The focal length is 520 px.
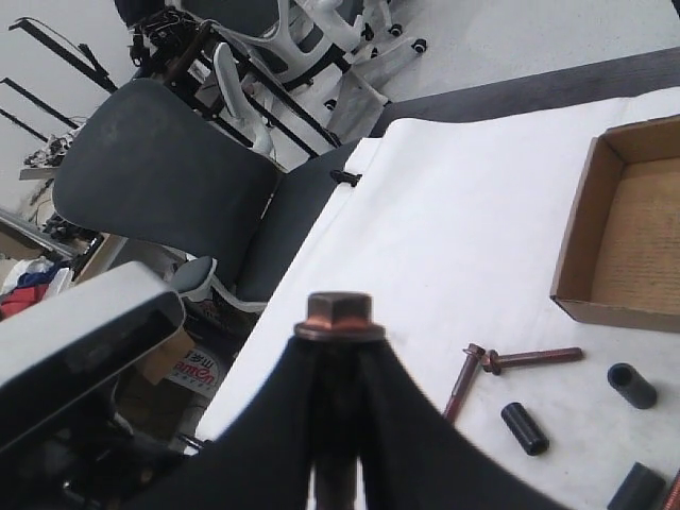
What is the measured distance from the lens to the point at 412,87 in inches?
93.12

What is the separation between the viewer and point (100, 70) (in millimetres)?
2102

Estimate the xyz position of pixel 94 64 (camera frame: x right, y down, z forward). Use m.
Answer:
(-0.989, -0.676, 2.106)

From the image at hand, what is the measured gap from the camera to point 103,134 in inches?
57.52

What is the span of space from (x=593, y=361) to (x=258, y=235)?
1353 mm

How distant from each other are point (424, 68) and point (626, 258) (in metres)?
2.15

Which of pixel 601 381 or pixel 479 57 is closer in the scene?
pixel 601 381

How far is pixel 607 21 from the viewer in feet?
5.53

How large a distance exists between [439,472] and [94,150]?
154.9 centimetres

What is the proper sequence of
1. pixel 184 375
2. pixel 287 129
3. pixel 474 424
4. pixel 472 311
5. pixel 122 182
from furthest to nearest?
1. pixel 287 129
2. pixel 184 375
3. pixel 122 182
4. pixel 472 311
5. pixel 474 424

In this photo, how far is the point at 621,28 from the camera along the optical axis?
1627mm

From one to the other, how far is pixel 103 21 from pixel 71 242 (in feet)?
4.68

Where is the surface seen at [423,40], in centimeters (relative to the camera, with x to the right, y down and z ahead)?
(39.3, -91.3, 249.0)

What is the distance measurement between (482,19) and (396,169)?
1.86m

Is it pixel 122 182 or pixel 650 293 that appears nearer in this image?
pixel 650 293

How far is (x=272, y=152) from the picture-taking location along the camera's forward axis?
1.77 metres

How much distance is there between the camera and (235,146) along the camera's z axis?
1.69m

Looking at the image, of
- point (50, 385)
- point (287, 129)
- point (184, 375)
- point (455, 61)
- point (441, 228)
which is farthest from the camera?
point (287, 129)

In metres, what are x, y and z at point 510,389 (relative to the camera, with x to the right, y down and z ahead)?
(0.131, 0.121, 0.405)

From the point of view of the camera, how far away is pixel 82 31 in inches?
108.52

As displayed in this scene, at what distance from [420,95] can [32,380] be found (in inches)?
89.60

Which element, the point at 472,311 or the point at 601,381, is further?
the point at 472,311

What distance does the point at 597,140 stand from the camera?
42.6cm
